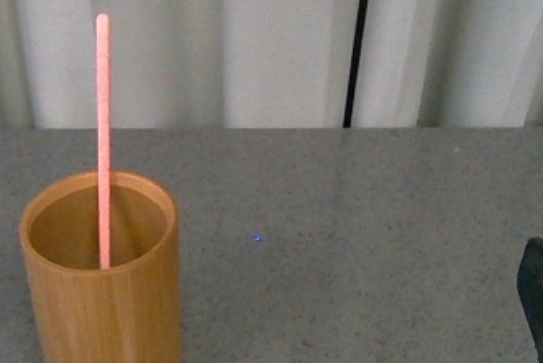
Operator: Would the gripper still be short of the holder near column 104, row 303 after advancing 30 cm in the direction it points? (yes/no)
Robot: no
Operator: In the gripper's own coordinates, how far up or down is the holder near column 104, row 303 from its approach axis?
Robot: down by 16.5 cm
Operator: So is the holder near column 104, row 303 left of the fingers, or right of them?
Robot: left
